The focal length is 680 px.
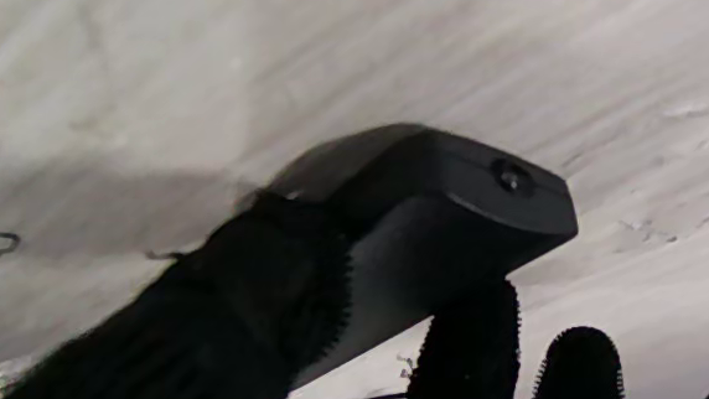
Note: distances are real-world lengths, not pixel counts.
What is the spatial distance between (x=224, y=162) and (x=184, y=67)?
1.9 cm

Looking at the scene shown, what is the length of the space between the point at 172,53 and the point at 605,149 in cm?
6.4

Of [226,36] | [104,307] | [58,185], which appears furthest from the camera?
[104,307]

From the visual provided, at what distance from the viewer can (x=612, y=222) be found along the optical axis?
131 mm

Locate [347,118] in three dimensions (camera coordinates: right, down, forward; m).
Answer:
(0.000, -0.011, 0.095)

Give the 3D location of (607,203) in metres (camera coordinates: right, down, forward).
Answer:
(0.048, 0.000, 0.123)

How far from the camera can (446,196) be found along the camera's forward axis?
3.77 inches

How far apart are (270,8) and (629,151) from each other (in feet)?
0.203

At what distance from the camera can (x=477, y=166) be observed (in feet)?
0.329

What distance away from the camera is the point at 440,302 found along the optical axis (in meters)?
0.128

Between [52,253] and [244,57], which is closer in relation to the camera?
[244,57]

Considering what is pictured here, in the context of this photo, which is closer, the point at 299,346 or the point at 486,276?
the point at 299,346

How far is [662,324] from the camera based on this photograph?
0.199 m

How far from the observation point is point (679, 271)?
0.160m

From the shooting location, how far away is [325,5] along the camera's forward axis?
78mm

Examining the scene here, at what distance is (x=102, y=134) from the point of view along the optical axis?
95 mm
